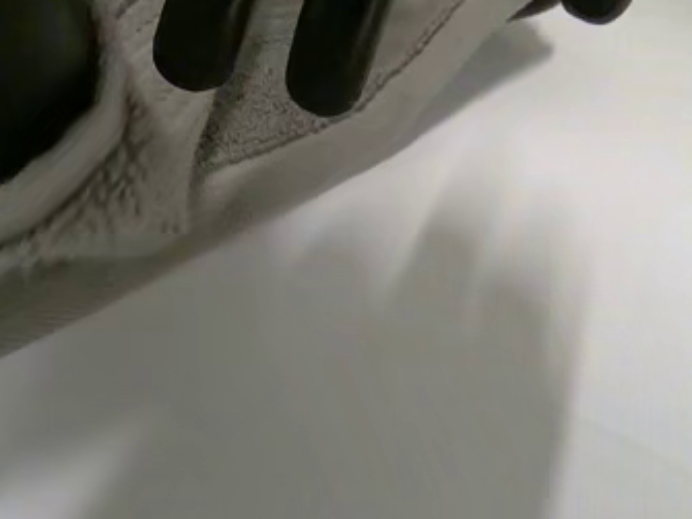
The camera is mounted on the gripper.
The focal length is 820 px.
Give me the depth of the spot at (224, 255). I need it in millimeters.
Around 314 mm.
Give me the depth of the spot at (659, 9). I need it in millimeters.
Around 539 mm.
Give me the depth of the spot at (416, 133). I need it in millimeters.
Around 393 mm.
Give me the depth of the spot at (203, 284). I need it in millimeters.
Around 303 mm.
